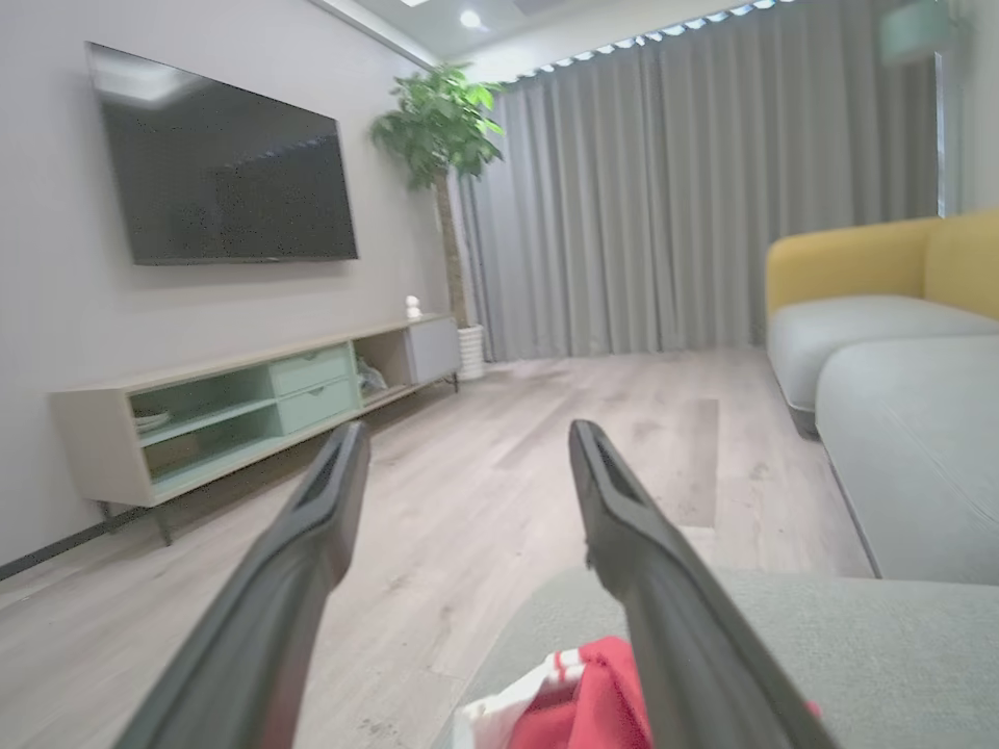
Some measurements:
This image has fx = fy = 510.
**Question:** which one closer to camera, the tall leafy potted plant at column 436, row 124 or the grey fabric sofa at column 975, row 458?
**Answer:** The grey fabric sofa is closest.

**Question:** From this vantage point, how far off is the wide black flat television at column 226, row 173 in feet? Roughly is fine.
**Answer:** The wide black flat television at column 226, row 173 sits about 7 feet away.

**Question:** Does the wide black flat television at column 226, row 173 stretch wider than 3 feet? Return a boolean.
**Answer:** False

